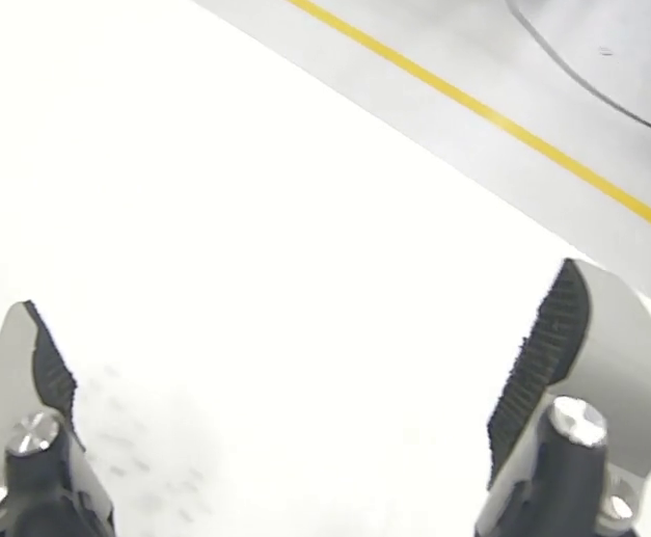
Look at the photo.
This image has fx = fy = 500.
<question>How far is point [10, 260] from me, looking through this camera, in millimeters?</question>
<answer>254 millimeters.</answer>
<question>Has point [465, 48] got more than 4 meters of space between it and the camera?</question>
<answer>No.</answer>
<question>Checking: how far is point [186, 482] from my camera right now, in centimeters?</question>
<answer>22.0 centimeters.</answer>
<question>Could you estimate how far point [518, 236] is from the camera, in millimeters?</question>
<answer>391 millimeters.</answer>
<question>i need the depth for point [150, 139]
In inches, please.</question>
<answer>13.3 inches.</answer>
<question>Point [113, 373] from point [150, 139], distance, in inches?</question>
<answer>7.0 inches.</answer>
